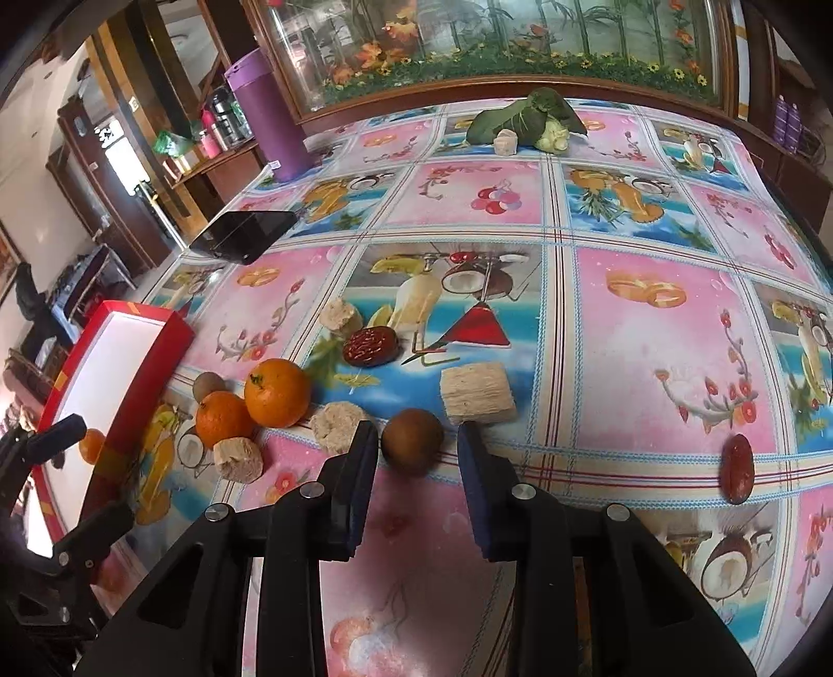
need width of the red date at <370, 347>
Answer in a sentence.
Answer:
My estimate is 0.020 m.
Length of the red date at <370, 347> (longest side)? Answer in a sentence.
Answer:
I'd say 0.030 m.
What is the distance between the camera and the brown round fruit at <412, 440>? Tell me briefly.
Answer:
0.113 m, roughly.
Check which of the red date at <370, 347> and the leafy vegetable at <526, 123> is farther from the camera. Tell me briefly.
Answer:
Probably the leafy vegetable.
